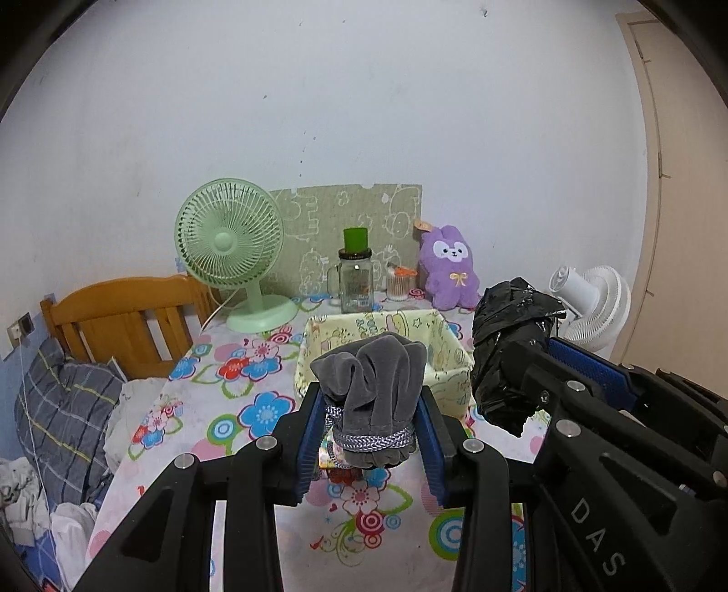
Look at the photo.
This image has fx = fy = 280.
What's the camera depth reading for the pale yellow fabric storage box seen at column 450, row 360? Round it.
34 cm.
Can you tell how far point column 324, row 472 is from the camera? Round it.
27 cm.
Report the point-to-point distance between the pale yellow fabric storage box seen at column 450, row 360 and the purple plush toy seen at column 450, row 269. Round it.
33 cm.
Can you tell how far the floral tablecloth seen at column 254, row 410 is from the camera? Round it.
36 cm.
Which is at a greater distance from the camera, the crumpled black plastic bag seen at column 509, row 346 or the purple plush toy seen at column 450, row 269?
The purple plush toy.
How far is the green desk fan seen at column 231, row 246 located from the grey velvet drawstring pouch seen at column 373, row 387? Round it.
43 cm.
